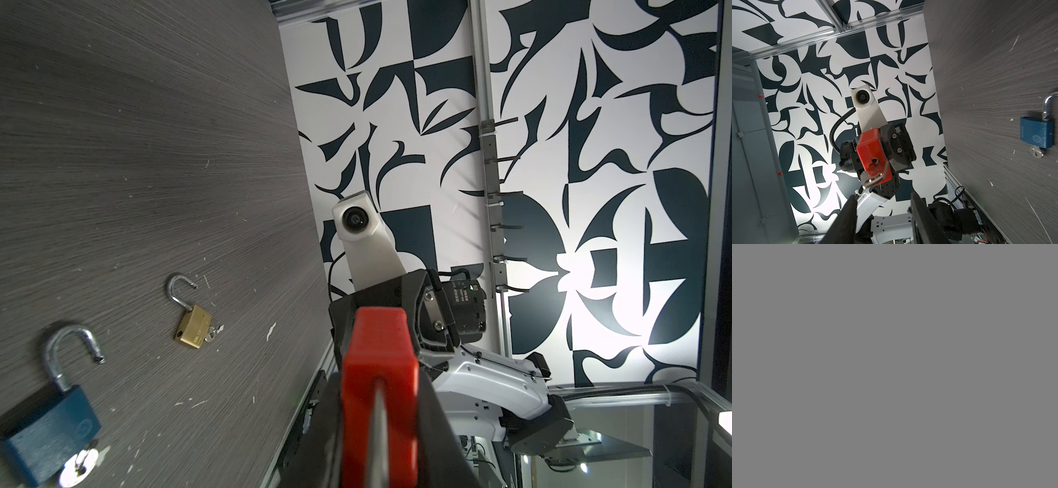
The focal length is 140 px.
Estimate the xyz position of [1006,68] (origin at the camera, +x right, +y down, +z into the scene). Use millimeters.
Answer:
(190, -86, 254)

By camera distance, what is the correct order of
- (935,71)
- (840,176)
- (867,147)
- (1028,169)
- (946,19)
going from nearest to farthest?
(867,147)
(1028,169)
(946,19)
(935,71)
(840,176)

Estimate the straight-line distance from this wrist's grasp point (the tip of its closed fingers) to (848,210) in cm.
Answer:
2.4

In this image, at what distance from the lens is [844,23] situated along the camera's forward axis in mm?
671

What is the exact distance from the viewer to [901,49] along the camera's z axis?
71.3 centimetres

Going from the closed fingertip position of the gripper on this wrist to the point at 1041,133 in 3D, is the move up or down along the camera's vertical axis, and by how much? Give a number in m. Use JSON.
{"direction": "up", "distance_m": 0.037}

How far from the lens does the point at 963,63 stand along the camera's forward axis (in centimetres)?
38.3

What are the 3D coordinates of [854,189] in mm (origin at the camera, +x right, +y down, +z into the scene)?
(-238, 366, 769)

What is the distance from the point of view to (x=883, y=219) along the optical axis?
1.480 feet

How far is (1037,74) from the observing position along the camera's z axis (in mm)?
204

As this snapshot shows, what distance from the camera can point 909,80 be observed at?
72.6 centimetres

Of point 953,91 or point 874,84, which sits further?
point 874,84

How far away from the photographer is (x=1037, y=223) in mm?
247

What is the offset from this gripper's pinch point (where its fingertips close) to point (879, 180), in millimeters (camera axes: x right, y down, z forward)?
(-4, -7, 18)

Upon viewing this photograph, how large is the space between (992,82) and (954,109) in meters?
0.207

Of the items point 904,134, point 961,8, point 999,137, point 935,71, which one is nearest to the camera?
point 904,134

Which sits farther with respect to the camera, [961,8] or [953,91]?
[953,91]

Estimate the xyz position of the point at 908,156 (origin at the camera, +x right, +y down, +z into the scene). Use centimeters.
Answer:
(1.9, 5.0, 21.4)

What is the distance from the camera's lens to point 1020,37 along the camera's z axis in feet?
0.718

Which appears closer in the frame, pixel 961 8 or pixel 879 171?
pixel 879 171

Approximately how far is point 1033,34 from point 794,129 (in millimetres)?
942

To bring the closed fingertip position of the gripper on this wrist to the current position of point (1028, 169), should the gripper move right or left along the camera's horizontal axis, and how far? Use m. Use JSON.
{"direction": "right", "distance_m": 0.230}

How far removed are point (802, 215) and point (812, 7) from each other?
3.374 feet

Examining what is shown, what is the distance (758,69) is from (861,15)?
0.648m

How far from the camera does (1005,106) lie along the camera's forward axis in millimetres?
271

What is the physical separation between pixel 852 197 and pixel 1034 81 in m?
0.274

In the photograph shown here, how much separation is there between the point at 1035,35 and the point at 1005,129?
5.79 inches
